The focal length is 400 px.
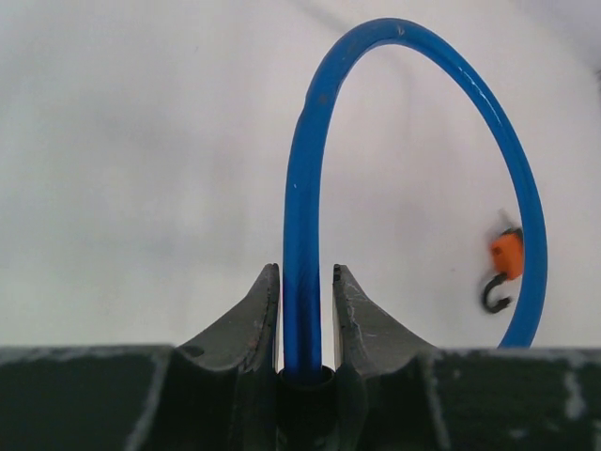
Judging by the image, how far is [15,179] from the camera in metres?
0.201

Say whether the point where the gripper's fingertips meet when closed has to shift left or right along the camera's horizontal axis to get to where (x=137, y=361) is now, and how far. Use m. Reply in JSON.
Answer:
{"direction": "left", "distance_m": 0.018}

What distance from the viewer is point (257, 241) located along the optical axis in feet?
0.873

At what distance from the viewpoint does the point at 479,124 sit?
43.4cm

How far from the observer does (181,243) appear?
23.9cm

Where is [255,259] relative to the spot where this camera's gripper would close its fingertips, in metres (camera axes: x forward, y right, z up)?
(0.114, -0.032, -0.004)

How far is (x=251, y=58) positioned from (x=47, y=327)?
21.0 centimetres

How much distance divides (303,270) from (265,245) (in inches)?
5.75

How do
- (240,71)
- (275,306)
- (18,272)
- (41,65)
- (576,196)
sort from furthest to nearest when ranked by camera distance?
(576,196) → (240,71) → (41,65) → (18,272) → (275,306)

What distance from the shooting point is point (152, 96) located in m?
0.245

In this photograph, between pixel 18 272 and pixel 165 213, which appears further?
pixel 165 213

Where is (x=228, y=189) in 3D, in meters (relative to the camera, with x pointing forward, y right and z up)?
(0.261, -0.046, 0.023)

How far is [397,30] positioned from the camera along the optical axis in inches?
7.25

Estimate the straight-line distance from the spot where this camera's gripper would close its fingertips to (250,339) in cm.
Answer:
6.8

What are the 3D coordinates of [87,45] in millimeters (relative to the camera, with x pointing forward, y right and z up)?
(230, -120, 101)

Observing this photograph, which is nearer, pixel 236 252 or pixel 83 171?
pixel 83 171

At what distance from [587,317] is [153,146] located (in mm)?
541

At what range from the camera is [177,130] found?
250mm

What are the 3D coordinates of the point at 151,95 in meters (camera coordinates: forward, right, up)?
(0.245, -0.089, 0.078)

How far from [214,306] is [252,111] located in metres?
0.135

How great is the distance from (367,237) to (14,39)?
9.85 inches

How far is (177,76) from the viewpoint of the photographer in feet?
0.841

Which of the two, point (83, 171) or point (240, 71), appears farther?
point (240, 71)

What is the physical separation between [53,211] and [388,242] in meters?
0.232

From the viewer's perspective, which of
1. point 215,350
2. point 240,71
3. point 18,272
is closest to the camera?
point 215,350

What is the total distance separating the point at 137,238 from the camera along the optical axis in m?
0.227

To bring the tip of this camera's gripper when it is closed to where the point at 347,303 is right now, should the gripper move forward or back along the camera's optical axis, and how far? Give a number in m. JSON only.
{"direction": "back", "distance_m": 0.043}
